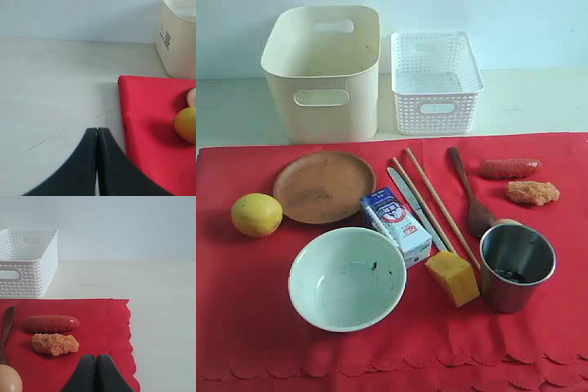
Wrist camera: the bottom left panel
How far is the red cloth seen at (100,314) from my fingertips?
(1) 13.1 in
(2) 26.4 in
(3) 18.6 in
1

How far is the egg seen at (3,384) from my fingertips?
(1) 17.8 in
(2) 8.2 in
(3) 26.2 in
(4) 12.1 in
2

